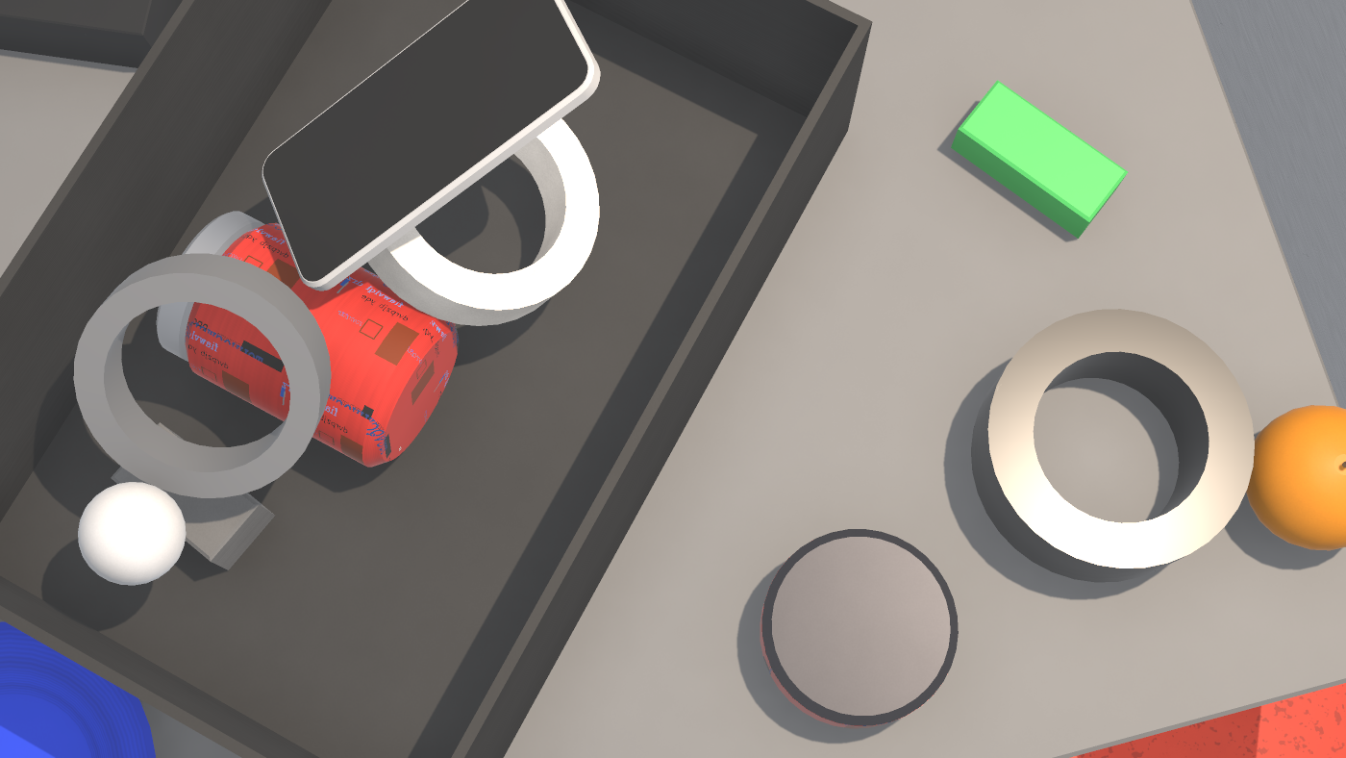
viewer distance to the can at pixel (859, 628) (inches): 29.1
viewer distance to the jar at pixel (359, 331) (inches): 28.7
viewer distance to the ball at pixel (132, 533) (inches): 27.3
viewer distance to pixel (492, 332) (inches): 31.7
viewer distance to pixel (196, 426) (inches): 31.4
viewer distance to pixel (651, 137) (inches): 32.6
more remote of pixel (162, 461) and pixel (310, 111): pixel (310, 111)
viewer distance to pixel (621, 395) (inches): 31.4
